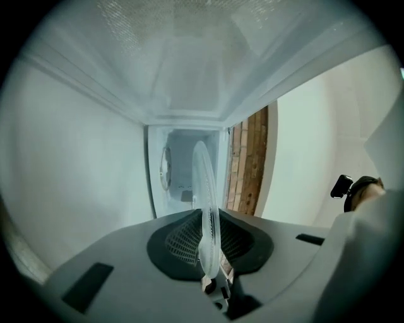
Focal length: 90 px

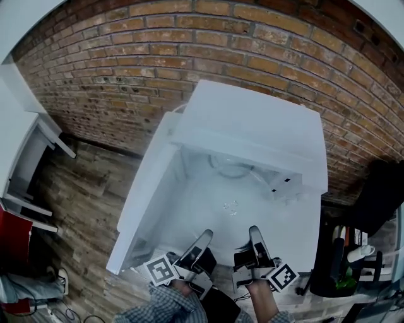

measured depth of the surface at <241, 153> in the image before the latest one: 25.6 inches
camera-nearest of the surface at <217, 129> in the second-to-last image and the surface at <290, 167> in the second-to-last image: the surface at <217, 129> in the second-to-last image
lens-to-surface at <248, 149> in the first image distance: 25.7 inches
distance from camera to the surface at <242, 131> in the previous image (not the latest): 24.6 inches
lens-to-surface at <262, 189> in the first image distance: 24.3 inches
